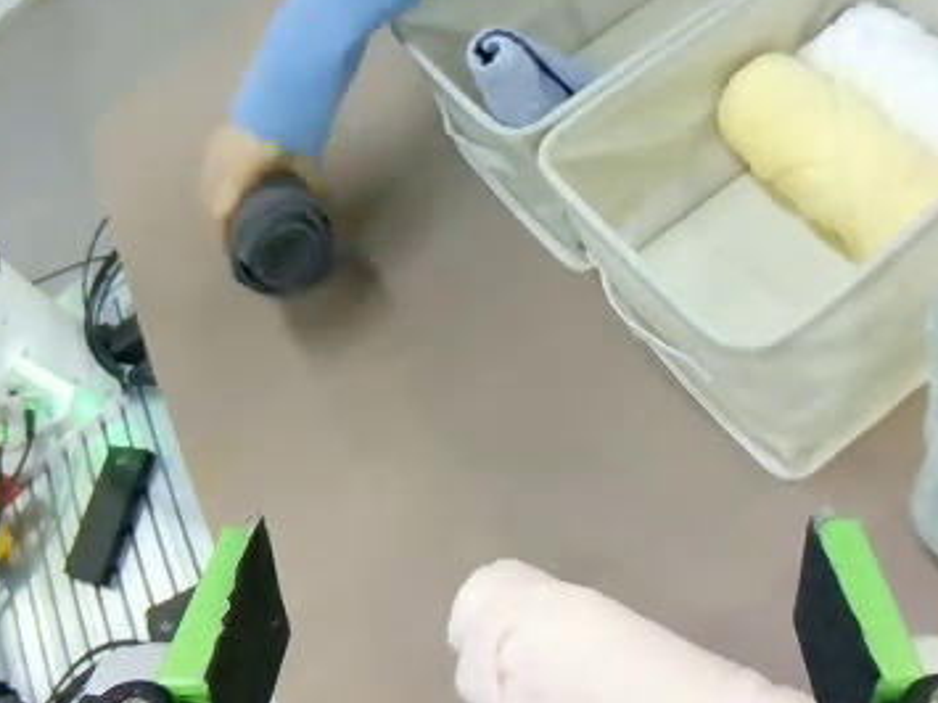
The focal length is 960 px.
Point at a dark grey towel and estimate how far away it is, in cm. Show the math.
Pixel: (281, 247)
Opposite edges: (281, 175), (281, 294)
Span in pixels = 294 - 175 = 119 px
Real span ≈ 8.9 cm
Depth = focal length × real span / span in pixels = 960 × 8.9 / 119 = 71.8 cm
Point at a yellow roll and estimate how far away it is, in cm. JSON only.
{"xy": [815, 141], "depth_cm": 58.0}
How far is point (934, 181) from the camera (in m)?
0.521
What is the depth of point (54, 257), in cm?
252.9
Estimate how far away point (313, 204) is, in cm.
69.9
